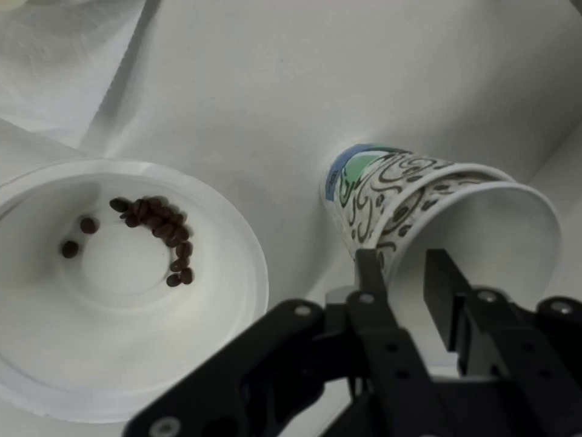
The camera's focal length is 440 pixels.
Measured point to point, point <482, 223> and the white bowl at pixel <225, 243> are 14.5 cm apart.
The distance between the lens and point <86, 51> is 22.8 cm.
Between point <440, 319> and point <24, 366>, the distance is 22.4 cm.
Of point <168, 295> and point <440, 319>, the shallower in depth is point <440, 319>.
